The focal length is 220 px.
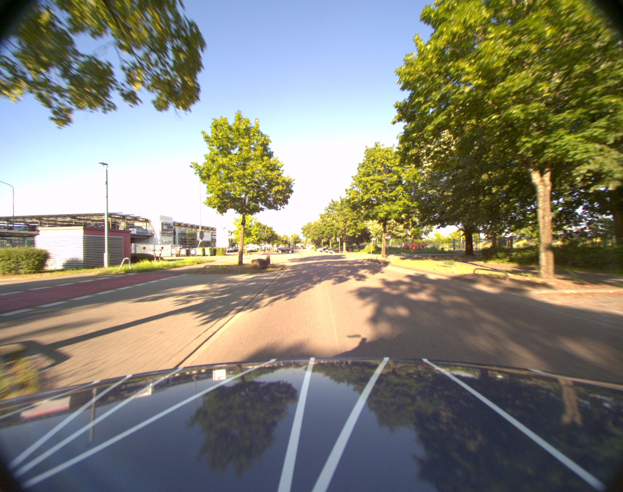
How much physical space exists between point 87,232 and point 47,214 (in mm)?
47521

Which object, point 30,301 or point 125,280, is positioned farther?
point 125,280

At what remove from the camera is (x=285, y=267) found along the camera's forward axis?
1679 cm

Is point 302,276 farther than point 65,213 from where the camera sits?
No

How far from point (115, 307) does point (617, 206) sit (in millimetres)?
22522

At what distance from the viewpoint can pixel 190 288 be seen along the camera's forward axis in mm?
8492

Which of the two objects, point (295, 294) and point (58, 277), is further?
point (58, 277)

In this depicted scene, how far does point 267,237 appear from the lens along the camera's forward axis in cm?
5866

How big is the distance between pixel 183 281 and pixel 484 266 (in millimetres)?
17506

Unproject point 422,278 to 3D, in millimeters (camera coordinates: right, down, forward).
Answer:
(5642, 1520, 11243)

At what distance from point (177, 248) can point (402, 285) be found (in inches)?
1606

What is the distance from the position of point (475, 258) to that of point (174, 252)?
140 ft

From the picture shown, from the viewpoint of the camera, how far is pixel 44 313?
17.4 ft

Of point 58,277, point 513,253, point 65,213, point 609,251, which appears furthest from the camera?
point 65,213

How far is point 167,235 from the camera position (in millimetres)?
54195

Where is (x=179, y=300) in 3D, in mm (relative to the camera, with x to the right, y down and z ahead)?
(-4055, 1589, 6673)

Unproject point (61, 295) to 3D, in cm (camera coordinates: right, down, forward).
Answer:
(-814, 153, 710)

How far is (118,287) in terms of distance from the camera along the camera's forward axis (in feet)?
27.9

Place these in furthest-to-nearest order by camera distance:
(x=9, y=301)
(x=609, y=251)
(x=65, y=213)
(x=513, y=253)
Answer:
1. (x=65, y=213)
2. (x=513, y=253)
3. (x=609, y=251)
4. (x=9, y=301)

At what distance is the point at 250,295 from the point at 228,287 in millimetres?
1862

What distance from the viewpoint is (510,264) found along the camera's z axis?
1426 cm

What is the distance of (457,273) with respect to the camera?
11.0m

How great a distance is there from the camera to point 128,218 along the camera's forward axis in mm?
47305
